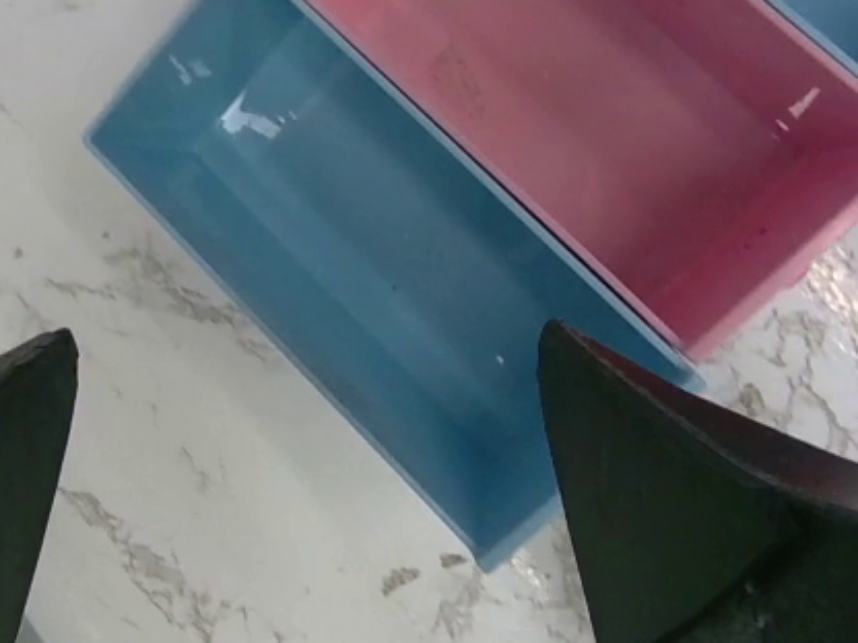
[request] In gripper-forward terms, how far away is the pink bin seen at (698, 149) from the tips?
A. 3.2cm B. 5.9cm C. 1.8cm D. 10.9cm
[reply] D
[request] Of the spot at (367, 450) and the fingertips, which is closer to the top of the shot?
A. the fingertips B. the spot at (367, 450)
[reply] A
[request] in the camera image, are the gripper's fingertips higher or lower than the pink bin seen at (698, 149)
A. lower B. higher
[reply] A
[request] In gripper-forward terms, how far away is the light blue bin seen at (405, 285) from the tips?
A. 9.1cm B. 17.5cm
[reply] A
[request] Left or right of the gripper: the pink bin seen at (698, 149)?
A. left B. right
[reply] B
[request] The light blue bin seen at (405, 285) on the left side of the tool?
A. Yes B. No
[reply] B
